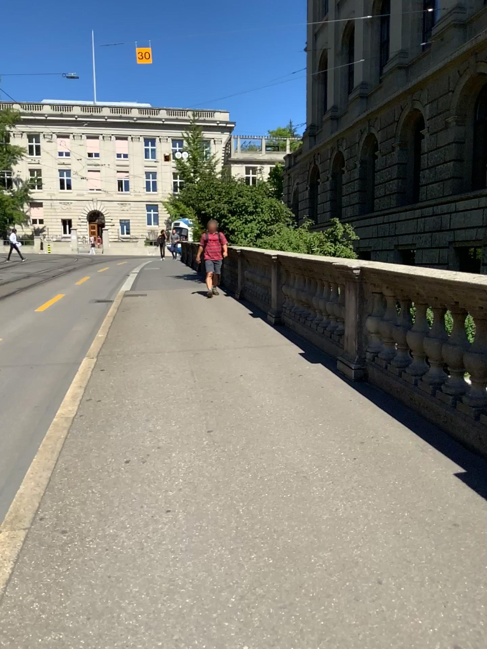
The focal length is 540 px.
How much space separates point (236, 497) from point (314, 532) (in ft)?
1.75

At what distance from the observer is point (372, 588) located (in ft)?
7.01

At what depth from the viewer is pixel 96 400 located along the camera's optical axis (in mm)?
4566

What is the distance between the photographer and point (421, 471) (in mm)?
3105

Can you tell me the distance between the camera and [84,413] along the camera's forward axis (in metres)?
4.27

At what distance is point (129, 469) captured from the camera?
328 centimetres

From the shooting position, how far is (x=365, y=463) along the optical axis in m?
3.26

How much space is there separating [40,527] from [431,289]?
9.37ft

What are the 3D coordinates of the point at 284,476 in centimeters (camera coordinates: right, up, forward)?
(23, -90, 315)

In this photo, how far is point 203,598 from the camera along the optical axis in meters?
2.12

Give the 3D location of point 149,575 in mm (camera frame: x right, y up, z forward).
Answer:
(-398, -1062, 2262)

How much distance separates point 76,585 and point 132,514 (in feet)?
1.84

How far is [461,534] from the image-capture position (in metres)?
2.45

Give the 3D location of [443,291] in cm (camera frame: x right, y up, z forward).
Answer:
(135, 21, 365)

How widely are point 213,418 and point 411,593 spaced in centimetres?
224

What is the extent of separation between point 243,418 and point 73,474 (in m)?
1.36

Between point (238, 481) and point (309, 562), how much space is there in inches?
33.6

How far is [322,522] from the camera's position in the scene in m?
2.63
